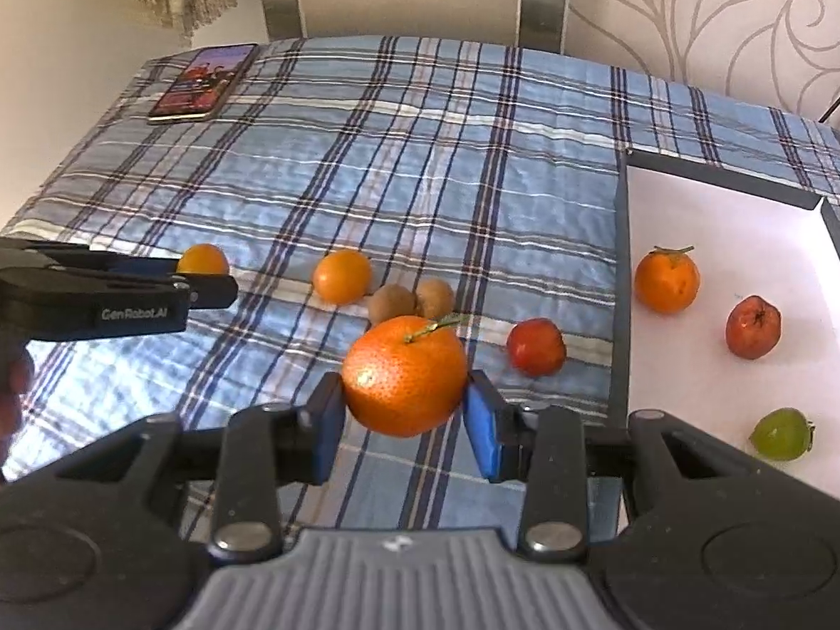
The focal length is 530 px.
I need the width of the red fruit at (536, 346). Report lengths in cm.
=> Looks like 2.8 centimeters.
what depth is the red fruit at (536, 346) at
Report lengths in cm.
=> About 25.2 centimeters from the camera.
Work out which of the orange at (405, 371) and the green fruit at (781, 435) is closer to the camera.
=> Pretty sure it's the orange.
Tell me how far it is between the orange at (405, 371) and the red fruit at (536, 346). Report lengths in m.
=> About 0.143 meters.
